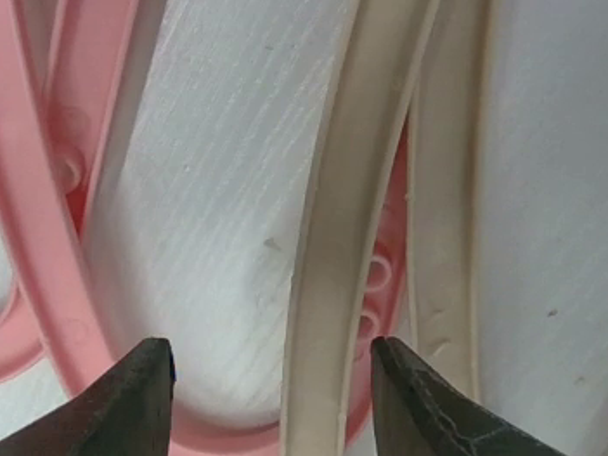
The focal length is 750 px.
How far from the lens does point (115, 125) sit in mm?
172

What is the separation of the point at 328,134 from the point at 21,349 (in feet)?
0.341

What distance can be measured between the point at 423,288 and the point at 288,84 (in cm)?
5.6

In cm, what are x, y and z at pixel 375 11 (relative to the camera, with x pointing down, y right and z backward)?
(-3.9, 1.3, -13.7)

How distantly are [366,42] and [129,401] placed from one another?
0.077 metres

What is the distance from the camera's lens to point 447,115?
0.159 m

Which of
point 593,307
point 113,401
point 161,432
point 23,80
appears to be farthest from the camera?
point 593,307

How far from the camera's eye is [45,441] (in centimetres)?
8.9

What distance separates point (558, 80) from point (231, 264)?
0.279 ft

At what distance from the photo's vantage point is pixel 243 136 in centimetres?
17.1

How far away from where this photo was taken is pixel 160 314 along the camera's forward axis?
0.190 metres

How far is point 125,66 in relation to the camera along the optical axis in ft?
0.539

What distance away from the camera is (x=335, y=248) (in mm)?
157

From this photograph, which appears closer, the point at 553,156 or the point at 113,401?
the point at 113,401

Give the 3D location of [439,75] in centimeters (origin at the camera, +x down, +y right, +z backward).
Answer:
(-3.1, 2.7, -15.4)

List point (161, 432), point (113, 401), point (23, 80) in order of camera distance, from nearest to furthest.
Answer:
point (113, 401), point (161, 432), point (23, 80)

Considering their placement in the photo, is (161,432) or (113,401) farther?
(161,432)

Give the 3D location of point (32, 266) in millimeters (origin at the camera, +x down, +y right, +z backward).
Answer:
(9, -65, -175)

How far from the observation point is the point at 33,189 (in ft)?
0.550

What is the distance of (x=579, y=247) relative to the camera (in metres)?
0.175

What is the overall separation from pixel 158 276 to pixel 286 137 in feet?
0.158

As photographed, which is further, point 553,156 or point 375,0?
point 553,156
